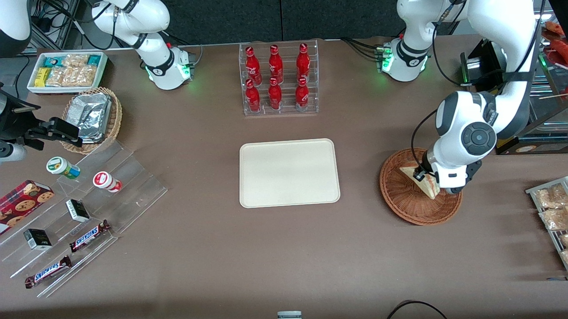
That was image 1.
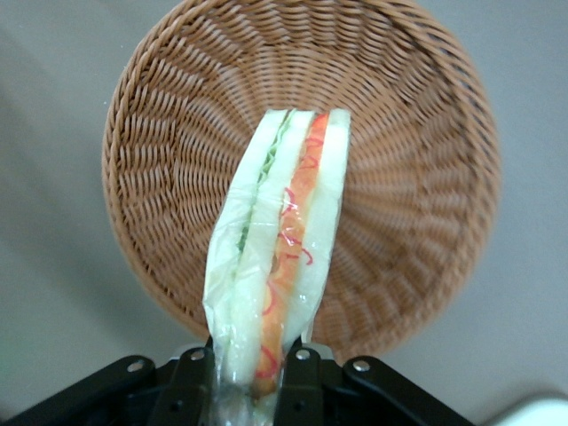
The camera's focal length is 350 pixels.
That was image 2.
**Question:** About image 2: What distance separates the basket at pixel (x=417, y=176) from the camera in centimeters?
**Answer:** Approx. 27cm

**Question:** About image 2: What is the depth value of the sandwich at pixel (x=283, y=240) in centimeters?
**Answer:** Approx. 15cm

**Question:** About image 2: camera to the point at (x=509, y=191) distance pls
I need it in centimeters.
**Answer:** Approx. 27cm

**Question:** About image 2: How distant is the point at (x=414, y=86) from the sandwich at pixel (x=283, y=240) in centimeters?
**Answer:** Approx. 17cm

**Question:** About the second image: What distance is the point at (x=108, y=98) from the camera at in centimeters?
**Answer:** Approx. 32cm

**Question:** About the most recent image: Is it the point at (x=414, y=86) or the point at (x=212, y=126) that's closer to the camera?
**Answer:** The point at (x=414, y=86)

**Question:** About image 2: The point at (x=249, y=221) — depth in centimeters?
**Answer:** Approx. 15cm

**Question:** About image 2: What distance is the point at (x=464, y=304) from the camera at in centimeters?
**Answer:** Approx. 30cm

